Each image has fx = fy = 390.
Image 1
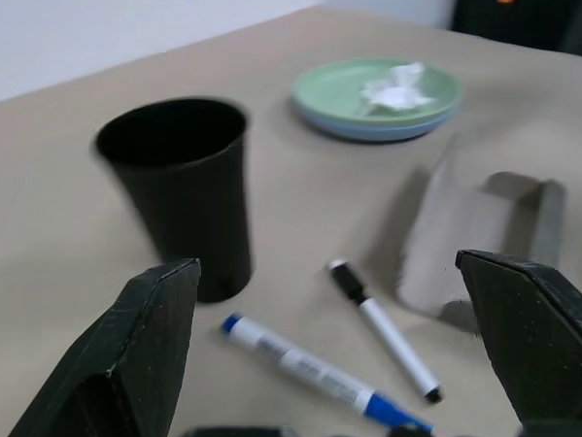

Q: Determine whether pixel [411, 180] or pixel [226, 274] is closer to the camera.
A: Pixel [226, 274]
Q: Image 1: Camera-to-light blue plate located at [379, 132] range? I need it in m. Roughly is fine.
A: 0.38 meters
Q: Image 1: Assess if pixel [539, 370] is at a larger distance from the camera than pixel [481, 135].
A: No
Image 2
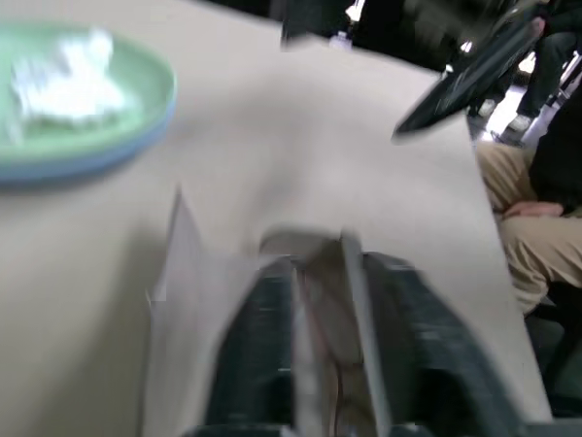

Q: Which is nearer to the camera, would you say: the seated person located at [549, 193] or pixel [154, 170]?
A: Pixel [154, 170]
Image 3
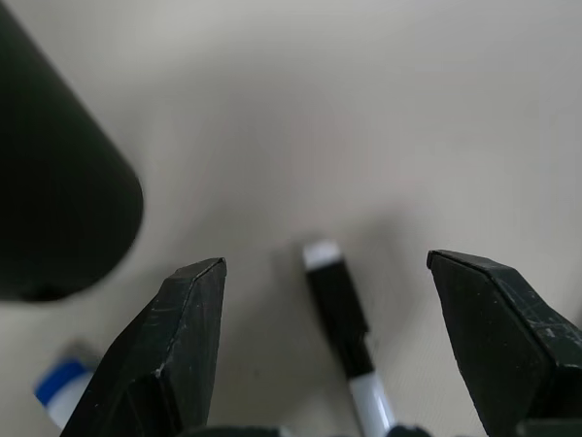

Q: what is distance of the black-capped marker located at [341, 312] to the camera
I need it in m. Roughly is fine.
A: 0.13 meters
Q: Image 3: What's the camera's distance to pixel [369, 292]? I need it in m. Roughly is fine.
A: 0.13 meters
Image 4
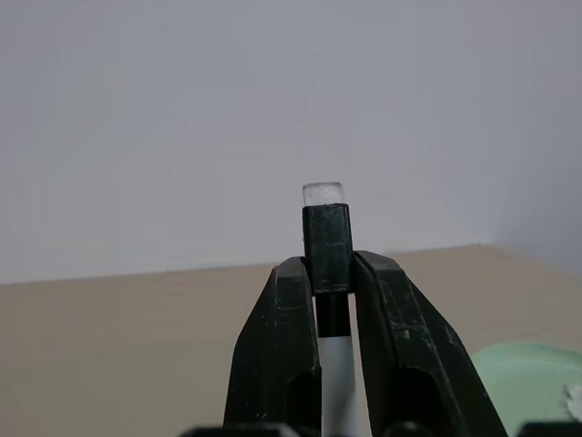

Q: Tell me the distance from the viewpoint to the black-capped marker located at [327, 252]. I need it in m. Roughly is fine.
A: 0.10 meters
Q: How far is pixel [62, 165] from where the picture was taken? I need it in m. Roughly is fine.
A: 0.53 meters
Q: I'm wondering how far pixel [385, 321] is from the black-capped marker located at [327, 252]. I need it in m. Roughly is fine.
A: 0.03 meters
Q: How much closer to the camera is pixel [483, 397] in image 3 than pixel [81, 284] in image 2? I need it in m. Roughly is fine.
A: 0.11 meters
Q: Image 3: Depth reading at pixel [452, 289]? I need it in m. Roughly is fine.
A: 0.09 meters
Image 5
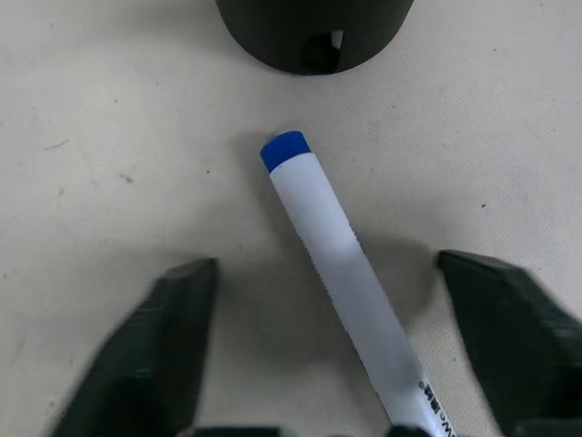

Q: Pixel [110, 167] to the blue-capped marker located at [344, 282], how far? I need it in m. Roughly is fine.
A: 0.08 meters
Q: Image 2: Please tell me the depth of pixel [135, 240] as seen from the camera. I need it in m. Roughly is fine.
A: 0.21 meters
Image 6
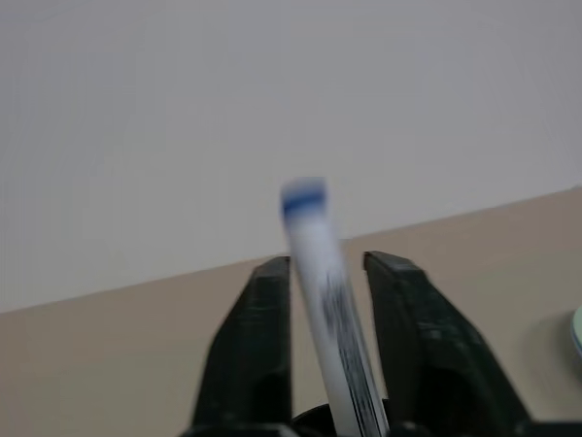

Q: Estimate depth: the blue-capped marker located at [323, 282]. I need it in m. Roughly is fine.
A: 0.10 meters
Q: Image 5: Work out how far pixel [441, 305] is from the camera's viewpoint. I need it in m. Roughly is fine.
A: 0.11 meters
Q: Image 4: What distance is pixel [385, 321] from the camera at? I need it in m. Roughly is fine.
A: 0.07 meters
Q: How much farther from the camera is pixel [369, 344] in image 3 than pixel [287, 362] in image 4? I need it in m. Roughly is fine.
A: 0.07 meters
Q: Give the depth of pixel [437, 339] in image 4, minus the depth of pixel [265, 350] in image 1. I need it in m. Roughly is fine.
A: -0.16 meters
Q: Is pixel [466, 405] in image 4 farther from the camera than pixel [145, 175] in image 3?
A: No
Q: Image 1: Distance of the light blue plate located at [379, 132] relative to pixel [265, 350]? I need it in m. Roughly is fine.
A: 0.25 meters
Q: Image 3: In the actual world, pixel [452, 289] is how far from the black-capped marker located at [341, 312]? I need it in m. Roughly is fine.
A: 0.04 meters
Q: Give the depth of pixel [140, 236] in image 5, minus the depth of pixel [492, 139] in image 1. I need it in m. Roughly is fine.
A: -0.28 meters
